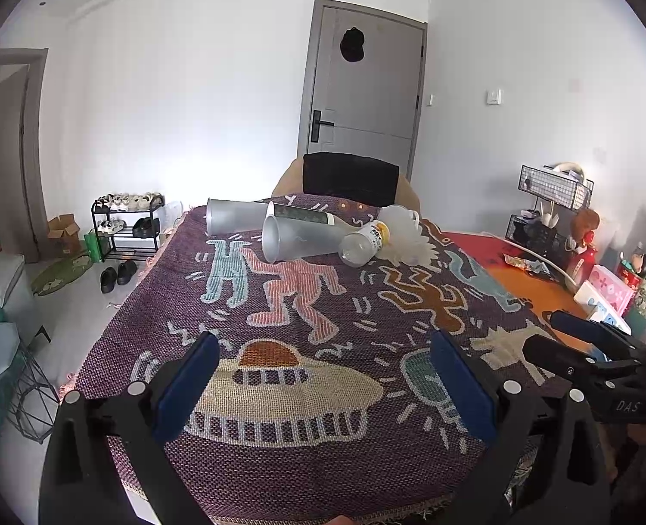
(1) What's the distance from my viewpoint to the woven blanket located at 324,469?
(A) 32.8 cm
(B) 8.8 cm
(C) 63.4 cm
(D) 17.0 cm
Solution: (D)
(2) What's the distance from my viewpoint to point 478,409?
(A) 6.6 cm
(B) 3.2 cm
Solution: (A)
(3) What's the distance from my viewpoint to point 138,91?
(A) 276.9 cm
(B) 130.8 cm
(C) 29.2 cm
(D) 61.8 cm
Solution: (B)
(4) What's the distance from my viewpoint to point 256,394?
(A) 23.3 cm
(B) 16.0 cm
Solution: (A)
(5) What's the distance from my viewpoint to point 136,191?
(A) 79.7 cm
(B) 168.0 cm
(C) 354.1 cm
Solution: (B)
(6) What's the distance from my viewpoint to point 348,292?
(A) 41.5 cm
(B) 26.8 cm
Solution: (A)
